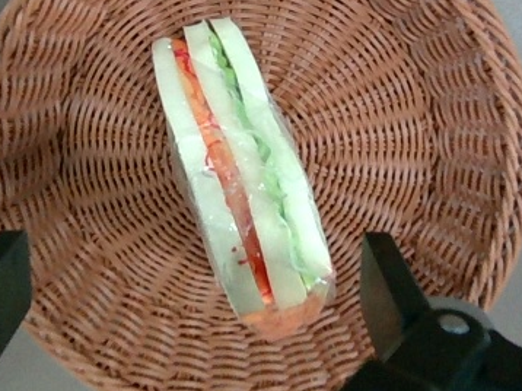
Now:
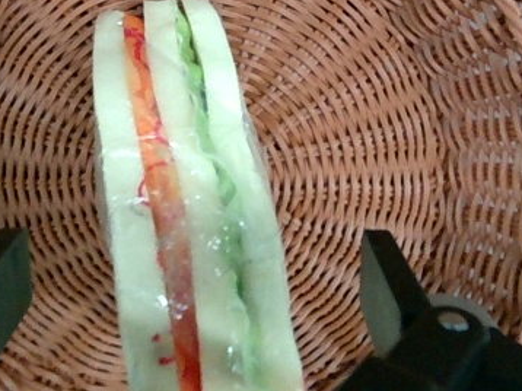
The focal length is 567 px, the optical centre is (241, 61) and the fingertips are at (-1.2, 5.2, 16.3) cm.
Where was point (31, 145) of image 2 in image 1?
[119, 145]
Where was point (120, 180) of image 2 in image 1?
[192, 156]
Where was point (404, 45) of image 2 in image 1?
[384, 24]
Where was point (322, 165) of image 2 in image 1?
[336, 124]
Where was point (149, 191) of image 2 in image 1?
[212, 161]
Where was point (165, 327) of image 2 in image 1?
[238, 242]
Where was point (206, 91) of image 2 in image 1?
[239, 86]
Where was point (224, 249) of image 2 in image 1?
[268, 190]
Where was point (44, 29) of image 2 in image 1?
[114, 59]
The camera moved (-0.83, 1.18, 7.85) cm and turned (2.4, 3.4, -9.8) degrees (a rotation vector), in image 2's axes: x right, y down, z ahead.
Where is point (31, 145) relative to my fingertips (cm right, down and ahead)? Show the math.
Match in image 1: (119, 145)
Lens distortion: small
Without the rotation = (119, 145) rotated by (-2.4, -3.4, 9.8) degrees = (68, 145)
Parallax in x = 68 - 31 = 37 px
Pixels from centre = 68 - 241 = -173 px
Depth = (focal length * move right - pixels from centre * move ahead) / parallax = (567 * (-0.83) - (-173) * 7.85) / 37 = (-470.61 - (-1358.05)) / 37 = 887.44 / 37 = 24.0 cm
Right of the camera = (x - centre x) * depth / focal length = (31 - 241) * 24.0 / 567 = -8.9 cm
Down from the camera = (y - centre y) * depth / focal length = (145 - 61) * 24.0 / 567 = 3.6 cm
Offset = (right, down, depth) - fingertips = (-8.9, 3.6, 24.0) - (-1.2, 5.2, 16.3) = (-7.7, -1.6, 7.7) cm
Between the fingers? no
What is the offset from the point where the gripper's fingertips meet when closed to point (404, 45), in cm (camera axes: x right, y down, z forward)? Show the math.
Match in image 1: (384, 24)
Lens distortion: small
Without the rotation = (384, 24) rotated by (-2.4, -3.4, 9.8) degrees = (351, 70)
Parallax in x = 351 - 404 = -53 px
Pixels from centre = 351 - 241 = 110 px
Depth = (focal length * move right - pixels from centre * move ahead) / parallax = (567 * (-0.83) - 110 * 7.85) / (-53) = (-470.61 - 863.5) / (-53) = -1334.11 / (-53) = 25.2 cm
Right of the camera = (x - centre x) * depth / focal length = (404 - 241) * 25.2 / 567 = 7.2 cm
Down from the camera = (y - centre y) * depth / focal length = (45 - 61) * 25.2 / 567 = -0.7 cm
Offset = (right, down, depth) - fingertips = (7.2, -0.7, 25.2) - (-1.2, 5.2, 16.3) = (8.4, -5.9, 8.9) cm
Between the fingers? no
